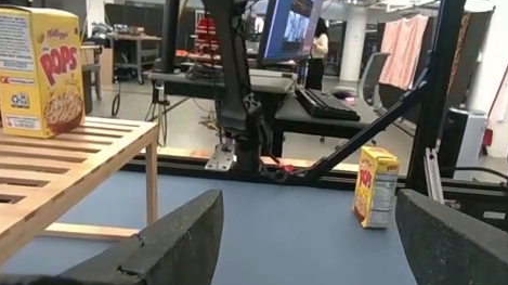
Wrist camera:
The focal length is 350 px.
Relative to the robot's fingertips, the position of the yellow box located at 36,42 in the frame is higher.
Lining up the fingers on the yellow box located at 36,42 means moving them 23.6 cm to the left and 3.3 cm up.
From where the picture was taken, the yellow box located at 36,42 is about 32.2 cm away.
